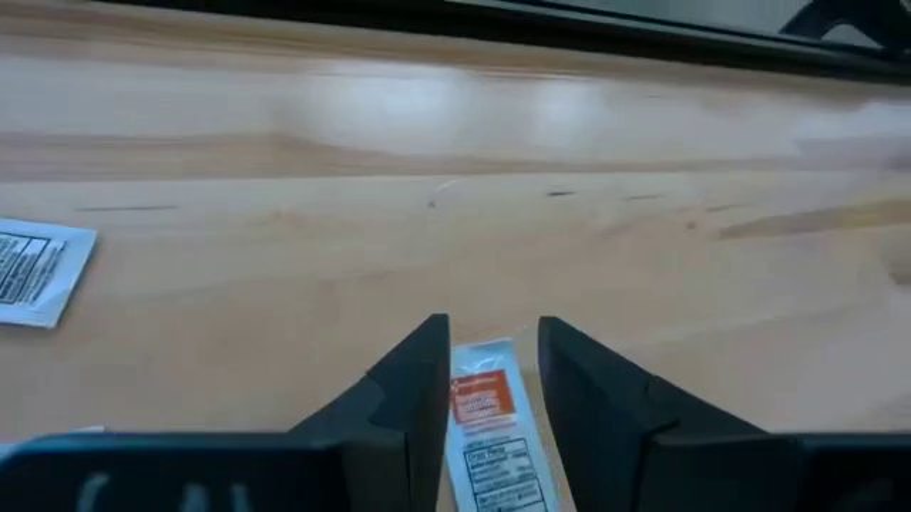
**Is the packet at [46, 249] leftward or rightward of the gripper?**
left

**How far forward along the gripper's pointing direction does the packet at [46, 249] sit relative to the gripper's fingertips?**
~3.1 centimeters

